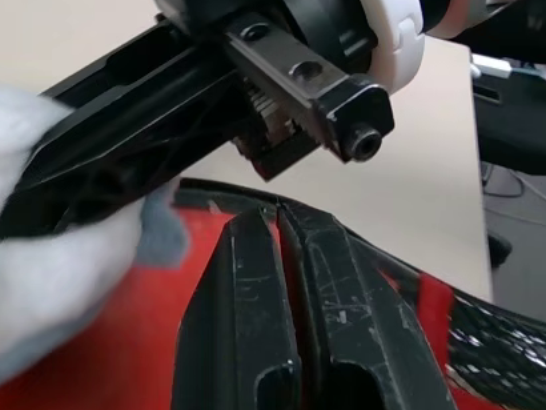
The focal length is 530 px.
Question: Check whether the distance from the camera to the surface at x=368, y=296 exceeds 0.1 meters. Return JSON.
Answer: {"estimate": false}

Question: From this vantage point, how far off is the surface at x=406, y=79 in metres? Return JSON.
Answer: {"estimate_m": 0.138}

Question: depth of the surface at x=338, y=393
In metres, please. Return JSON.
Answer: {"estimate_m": 0.063}

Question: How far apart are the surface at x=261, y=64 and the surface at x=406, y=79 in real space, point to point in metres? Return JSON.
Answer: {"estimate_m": 0.048}

